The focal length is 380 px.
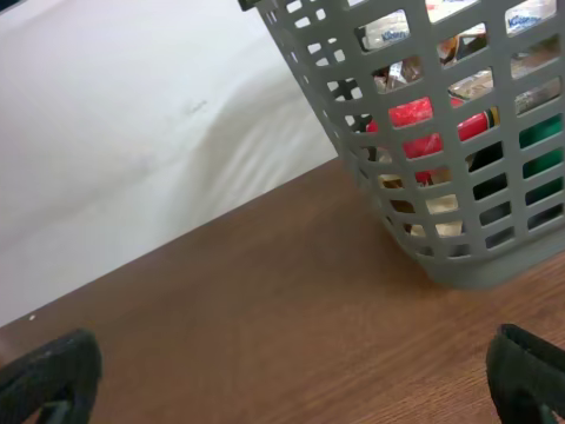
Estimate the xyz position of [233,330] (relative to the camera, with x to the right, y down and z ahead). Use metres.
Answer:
(-0.048, 0.119, 0.388)

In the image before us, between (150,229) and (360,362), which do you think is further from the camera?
(150,229)

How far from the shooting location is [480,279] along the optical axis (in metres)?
0.287

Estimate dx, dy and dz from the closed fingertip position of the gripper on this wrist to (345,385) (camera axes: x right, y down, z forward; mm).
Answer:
(42, 94, 184)

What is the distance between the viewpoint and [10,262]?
637 mm

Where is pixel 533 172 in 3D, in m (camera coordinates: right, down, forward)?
(0.158, -0.025, 0.230)

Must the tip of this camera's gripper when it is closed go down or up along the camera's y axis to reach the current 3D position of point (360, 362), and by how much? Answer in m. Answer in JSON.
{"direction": "down", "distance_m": 0.081}

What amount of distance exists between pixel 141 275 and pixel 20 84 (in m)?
0.307

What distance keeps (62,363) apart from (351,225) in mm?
384

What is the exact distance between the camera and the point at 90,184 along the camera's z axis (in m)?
0.597

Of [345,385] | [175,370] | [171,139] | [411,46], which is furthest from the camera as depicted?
[171,139]

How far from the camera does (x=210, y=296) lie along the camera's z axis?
459 mm

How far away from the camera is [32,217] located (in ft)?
1.998

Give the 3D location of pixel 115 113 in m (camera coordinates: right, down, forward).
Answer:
(-0.237, -0.140, 0.557)

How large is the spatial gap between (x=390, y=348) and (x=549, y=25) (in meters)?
0.229

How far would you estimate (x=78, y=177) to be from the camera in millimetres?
590

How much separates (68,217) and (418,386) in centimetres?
57.1

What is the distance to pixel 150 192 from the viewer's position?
0.614 metres

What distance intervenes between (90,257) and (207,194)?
0.224m

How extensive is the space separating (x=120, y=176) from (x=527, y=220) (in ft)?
1.784

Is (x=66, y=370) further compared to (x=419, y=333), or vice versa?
(x=419, y=333)

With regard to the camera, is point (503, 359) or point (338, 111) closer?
point (503, 359)

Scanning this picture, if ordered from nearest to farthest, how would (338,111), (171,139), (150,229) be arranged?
1. (338,111)
2. (171,139)
3. (150,229)

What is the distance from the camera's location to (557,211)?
251 millimetres

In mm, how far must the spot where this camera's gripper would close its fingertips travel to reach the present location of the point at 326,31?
149

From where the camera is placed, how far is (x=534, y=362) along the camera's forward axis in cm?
7.5

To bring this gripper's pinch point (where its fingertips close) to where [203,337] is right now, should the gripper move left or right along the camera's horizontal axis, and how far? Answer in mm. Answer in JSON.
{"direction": "left", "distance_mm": 87}
